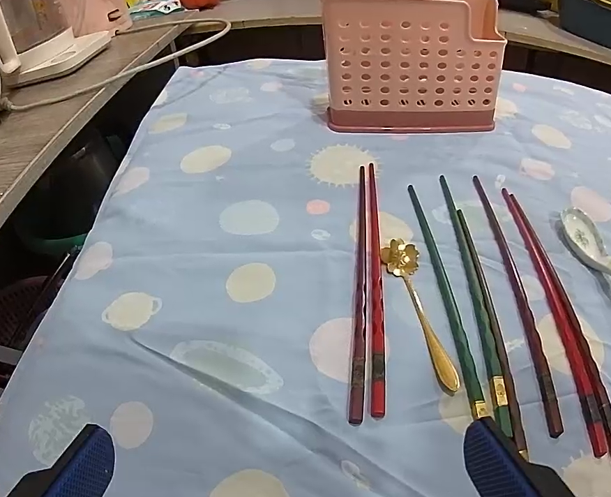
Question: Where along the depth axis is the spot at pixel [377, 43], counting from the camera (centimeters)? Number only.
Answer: 37.2

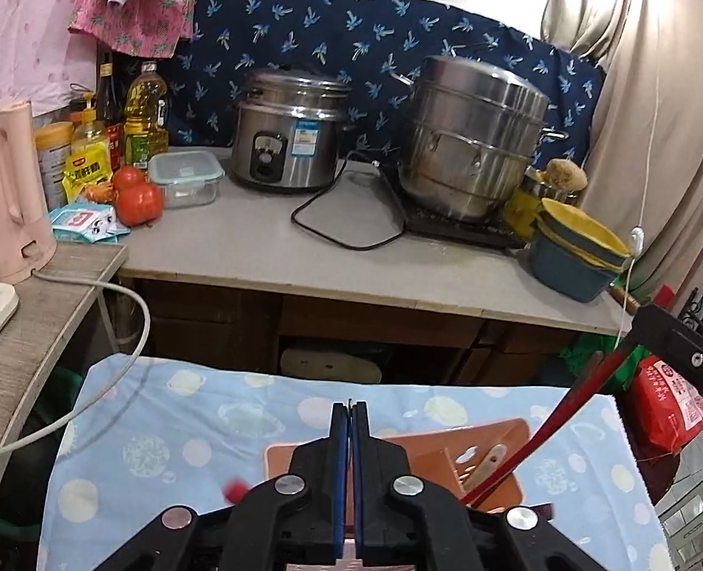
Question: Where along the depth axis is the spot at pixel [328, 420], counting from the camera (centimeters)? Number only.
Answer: 37.7

